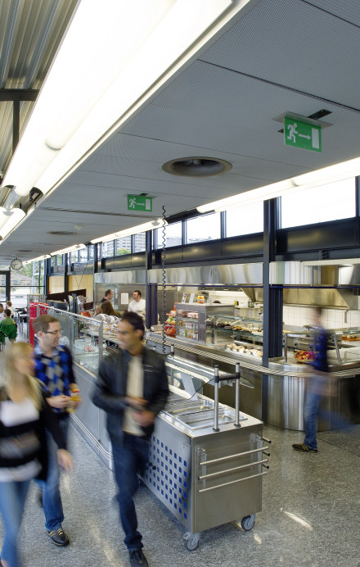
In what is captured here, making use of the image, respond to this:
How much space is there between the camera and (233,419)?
125 inches

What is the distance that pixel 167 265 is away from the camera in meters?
9.26

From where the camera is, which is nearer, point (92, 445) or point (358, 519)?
point (358, 519)

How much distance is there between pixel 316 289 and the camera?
7633 millimetres

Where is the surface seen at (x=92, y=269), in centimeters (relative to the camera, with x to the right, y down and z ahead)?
(-326, -54, 1446)

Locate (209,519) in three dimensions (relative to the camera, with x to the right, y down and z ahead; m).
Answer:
(0.22, 1.77, 2.89)

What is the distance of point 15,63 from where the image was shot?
396 cm

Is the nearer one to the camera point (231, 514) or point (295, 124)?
point (295, 124)

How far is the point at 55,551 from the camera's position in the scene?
283cm

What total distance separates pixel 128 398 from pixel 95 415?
2.27 meters

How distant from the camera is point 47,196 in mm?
4777

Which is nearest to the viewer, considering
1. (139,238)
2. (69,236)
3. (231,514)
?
(231,514)

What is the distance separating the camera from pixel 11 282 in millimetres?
23203

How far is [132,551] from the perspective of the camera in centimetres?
265

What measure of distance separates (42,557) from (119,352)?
1.56m

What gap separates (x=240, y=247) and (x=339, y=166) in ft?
11.2

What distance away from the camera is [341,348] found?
5.98m

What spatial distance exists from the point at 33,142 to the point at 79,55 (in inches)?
46.4

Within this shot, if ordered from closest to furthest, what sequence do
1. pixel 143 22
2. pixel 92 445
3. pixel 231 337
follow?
pixel 143 22, pixel 92 445, pixel 231 337

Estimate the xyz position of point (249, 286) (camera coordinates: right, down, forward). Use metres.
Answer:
(1.12, 0.05, 6.24)

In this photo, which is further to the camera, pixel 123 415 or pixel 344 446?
pixel 344 446

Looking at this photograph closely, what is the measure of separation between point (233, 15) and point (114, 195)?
3.33 metres

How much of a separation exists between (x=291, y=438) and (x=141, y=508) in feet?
7.96
